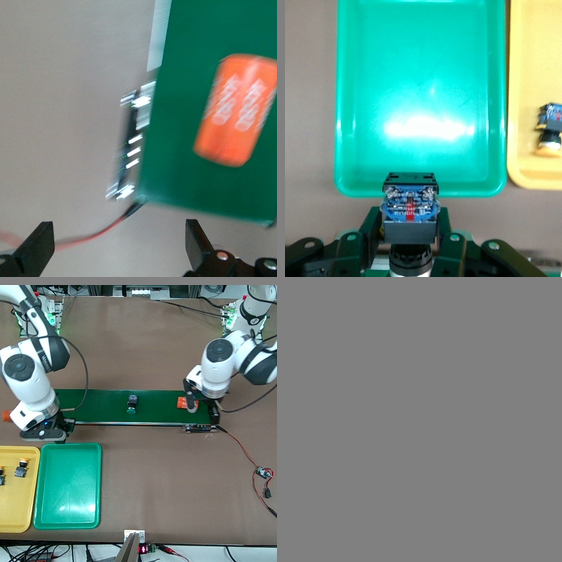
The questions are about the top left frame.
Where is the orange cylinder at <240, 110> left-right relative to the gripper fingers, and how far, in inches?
right: 4.2
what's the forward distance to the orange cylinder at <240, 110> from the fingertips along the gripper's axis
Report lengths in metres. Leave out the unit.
0.045
